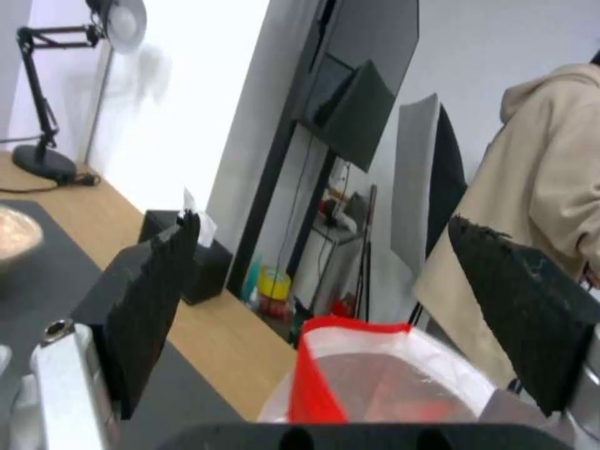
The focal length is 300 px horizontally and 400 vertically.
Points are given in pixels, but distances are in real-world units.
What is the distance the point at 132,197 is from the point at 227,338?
23.20 inches

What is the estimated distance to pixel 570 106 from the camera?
77.7 centimetres

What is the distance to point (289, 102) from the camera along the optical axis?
916 mm

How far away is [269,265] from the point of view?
128.6 cm

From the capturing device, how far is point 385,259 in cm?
286.6

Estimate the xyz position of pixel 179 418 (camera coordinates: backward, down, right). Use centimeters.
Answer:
(-45.9, 22.2, -18.8)

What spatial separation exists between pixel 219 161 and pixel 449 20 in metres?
2.650

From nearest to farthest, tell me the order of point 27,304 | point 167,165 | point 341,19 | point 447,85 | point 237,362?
point 27,304, point 237,362, point 341,19, point 167,165, point 447,85

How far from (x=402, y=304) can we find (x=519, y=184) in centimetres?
210.2

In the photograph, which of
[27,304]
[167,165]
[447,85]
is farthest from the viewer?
[447,85]

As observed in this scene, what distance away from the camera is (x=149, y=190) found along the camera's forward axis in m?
0.981

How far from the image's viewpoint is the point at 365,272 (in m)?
2.816

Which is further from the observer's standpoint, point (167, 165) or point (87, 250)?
point (167, 165)

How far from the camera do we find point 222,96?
2.819ft

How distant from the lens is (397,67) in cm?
137.2

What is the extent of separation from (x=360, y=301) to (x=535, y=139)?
7.038ft

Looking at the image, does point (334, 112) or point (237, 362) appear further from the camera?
point (334, 112)

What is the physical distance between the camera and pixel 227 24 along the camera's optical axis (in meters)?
0.842

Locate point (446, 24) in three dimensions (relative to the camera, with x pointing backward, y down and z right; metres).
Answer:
(-2.662, -1.335, 1.281)

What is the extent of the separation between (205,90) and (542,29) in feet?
9.190

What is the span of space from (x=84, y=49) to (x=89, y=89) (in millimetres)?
105

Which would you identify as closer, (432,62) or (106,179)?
(106,179)

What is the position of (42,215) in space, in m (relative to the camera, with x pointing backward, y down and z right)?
(-0.666, -0.017, -0.578)
